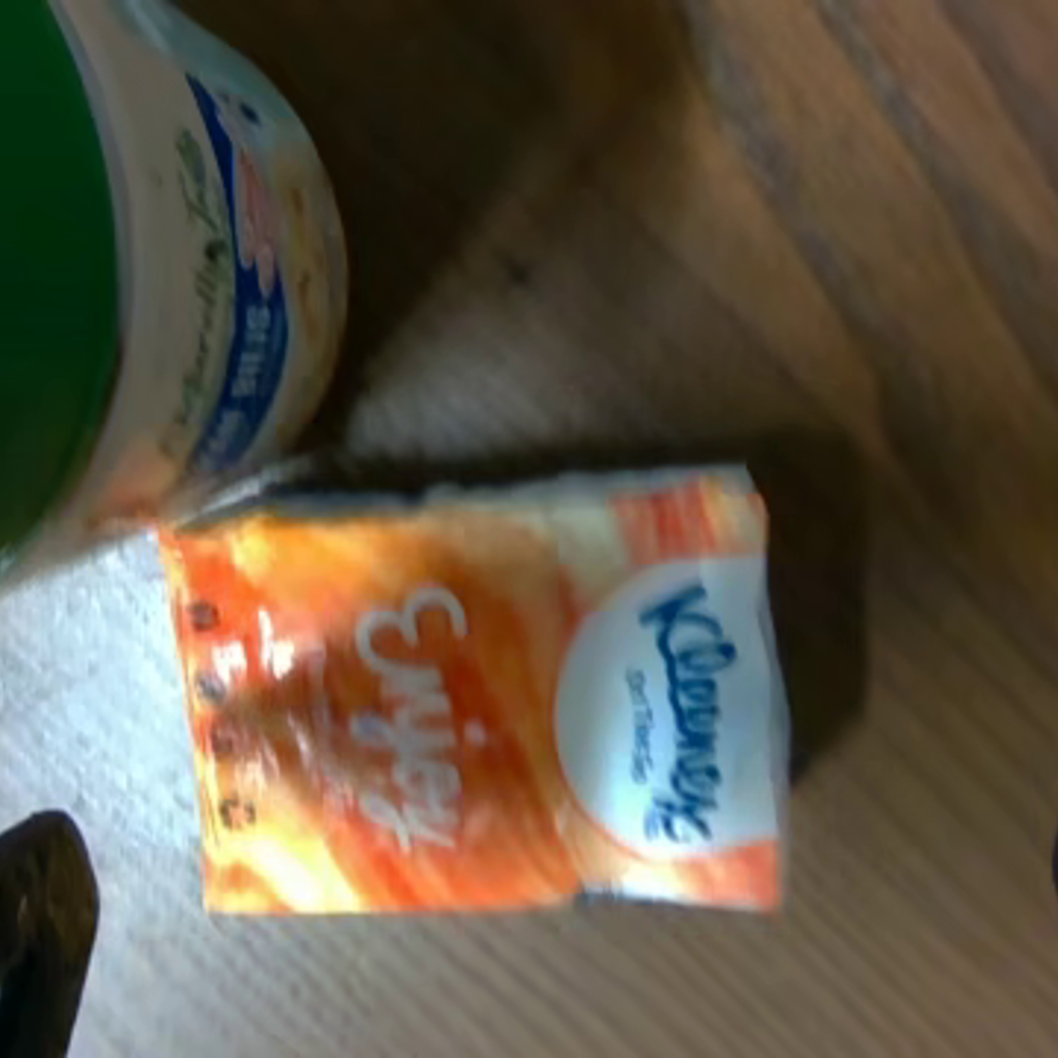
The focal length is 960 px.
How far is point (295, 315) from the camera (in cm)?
10.4
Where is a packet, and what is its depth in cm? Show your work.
Location: (489, 706)
Endpoints: (193, 722), (780, 686)
Size in the image = sqrt((780 - 193)^2 + (722 - 686)^2) = 588 px
True size ≈ 6.9 cm
Distance from the camera = focal length * true size / size in the image = 960 * 6.9 / 588 = 11.3 cm
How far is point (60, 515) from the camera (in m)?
0.076
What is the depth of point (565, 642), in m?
0.106
